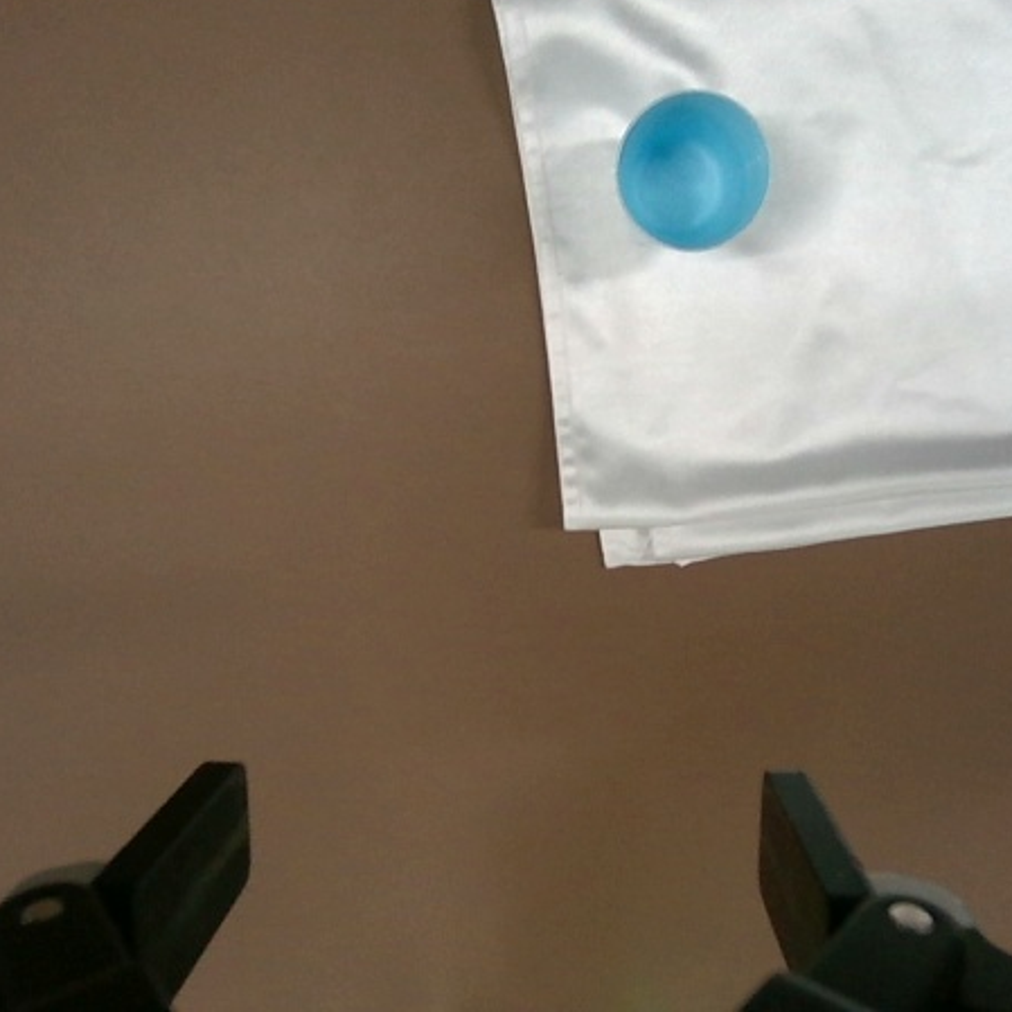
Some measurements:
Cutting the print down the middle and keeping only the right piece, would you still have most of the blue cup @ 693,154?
Yes.
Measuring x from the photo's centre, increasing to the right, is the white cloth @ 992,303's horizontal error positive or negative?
Positive.
